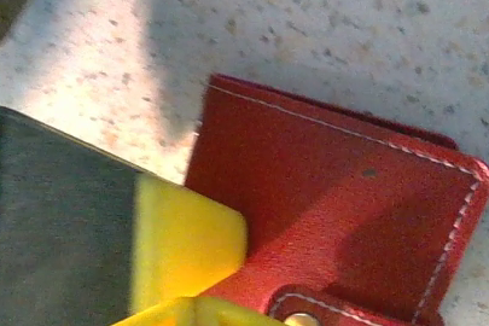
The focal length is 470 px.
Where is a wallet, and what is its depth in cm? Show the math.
Position in the image: (362, 205)
Edges: (187, 186), (451, 277)
Size in the image = sqrt((451 - 187)^2 + (277 - 186)^2) = 279 px
Physical size ≈ 7.2 cm
Distance from the camera = focal length * physical size / size in the image = 470 * 7.2 / 279 = 12.1 cm
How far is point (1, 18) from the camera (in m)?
0.13
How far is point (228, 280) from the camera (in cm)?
13.3
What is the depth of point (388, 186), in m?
0.11
